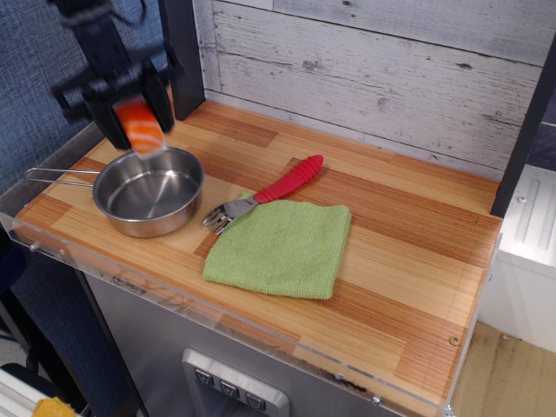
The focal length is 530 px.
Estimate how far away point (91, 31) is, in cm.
37.8
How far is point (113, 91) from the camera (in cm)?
41.5
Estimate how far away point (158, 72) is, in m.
0.412
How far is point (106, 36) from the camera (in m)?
0.383
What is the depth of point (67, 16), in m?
0.370
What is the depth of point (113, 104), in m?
0.418
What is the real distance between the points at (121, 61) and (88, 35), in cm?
2.9
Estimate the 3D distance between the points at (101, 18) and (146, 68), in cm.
5.2
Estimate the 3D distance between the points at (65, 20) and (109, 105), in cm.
6.8
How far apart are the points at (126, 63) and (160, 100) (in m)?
0.038
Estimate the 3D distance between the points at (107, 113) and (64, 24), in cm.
7.0
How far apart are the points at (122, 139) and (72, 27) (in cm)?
9.4
